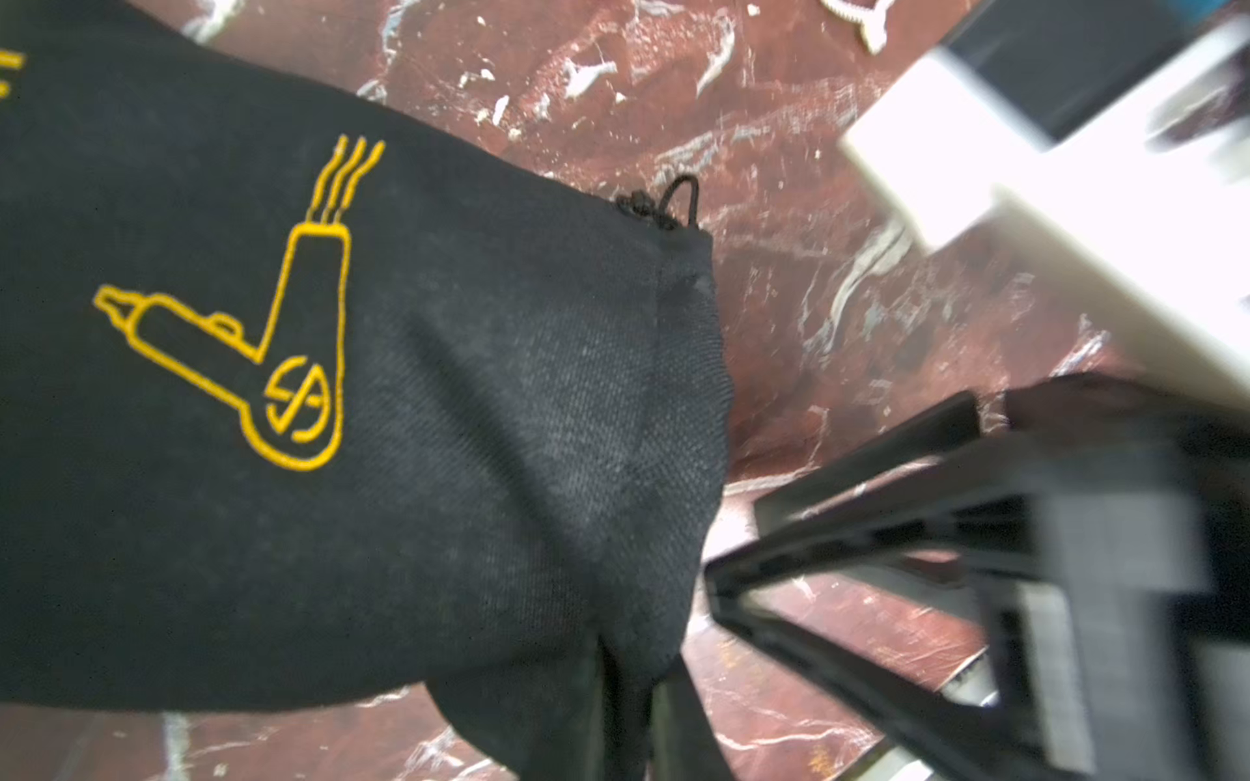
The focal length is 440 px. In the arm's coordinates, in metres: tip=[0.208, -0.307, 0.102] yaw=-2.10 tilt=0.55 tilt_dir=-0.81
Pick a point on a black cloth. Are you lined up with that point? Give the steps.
Black cloth: pixel (366, 381)
Where the gripper would land: (625, 636)
Gap right in the picture ~ -0.069 m
Gap up in the picture ~ 0.055 m
Picture right, in the arm's axes = (cos(yaw), sin(yaw)) = (cos(-2.10), sin(-2.10)) = (-0.505, -0.863)
Picture up, in the arm's axes = (-sin(yaw), cos(yaw)) = (0.863, -0.505)
Move = gap right * picture right + gap up * picture up = -0.069 * (-0.505, -0.863) + 0.055 * (0.863, -0.505) = (0.082, 0.032) m
New position = tip + move = (0.208, -0.307) + (0.082, 0.032) = (0.290, -0.275) m
Distance to move = sqrt(0.082**2 + 0.032**2) = 0.088 m
Lined up (within 0.02 m)? 0.088 >= 0.02, so no
